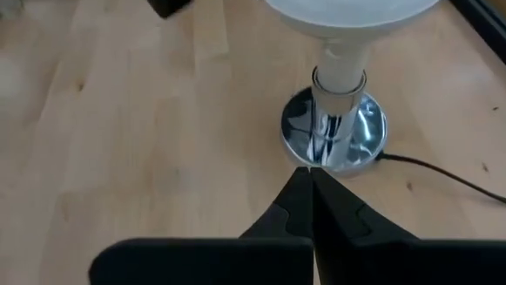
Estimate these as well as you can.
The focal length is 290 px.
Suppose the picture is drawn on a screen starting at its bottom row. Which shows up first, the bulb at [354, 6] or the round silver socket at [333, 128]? the round silver socket
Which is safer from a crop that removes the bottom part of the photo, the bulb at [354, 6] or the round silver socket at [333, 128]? the bulb
